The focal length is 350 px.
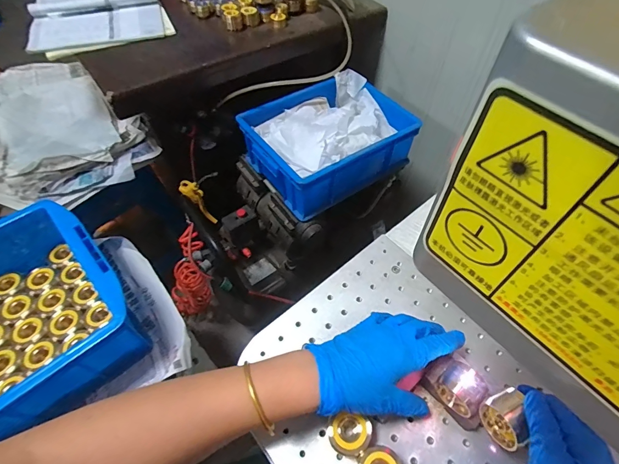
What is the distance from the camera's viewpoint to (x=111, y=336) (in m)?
0.404

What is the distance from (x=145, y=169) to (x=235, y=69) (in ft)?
1.237

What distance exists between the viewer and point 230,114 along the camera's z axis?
0.814 meters

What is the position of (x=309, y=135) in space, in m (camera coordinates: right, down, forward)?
(0.002, -0.227, 0.812)

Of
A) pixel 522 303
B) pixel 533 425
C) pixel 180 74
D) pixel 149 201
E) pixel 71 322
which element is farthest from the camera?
pixel 149 201

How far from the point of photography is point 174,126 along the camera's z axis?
0.778 metres

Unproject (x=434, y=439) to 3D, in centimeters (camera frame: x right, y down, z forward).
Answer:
(12.4, 20.2, 34.9)

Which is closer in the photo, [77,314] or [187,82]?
[77,314]

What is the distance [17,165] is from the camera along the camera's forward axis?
27.93 inches

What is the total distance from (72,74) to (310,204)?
2.341 feet

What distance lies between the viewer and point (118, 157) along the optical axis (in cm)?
79.4

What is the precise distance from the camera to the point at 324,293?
1.425 ft

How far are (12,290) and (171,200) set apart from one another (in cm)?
59.2

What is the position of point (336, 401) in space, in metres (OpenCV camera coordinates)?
(0.023, 0.137, 0.293)

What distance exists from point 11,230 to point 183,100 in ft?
1.238

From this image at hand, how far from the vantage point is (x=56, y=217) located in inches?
19.06

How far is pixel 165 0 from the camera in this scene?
2.726 feet

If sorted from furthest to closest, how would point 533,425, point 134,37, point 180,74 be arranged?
point 134,37 > point 180,74 > point 533,425

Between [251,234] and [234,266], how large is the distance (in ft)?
0.297

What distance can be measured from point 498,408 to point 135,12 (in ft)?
3.159

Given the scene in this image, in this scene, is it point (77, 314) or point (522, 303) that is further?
point (77, 314)

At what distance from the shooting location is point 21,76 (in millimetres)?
882

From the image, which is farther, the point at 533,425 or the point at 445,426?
the point at 445,426
